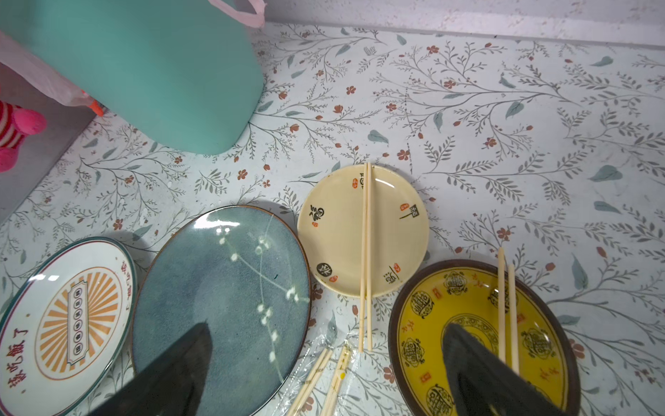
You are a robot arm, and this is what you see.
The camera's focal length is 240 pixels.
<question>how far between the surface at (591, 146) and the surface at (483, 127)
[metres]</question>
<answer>0.116 metres</answer>
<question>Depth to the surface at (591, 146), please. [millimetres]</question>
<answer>289 millimetres</answer>
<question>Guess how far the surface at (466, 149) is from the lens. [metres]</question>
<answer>0.315 metres</answer>
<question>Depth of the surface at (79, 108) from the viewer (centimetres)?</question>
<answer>47.2 centimetres</answer>
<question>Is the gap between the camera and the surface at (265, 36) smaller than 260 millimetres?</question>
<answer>no</answer>
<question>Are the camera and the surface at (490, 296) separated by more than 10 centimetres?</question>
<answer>yes</answer>
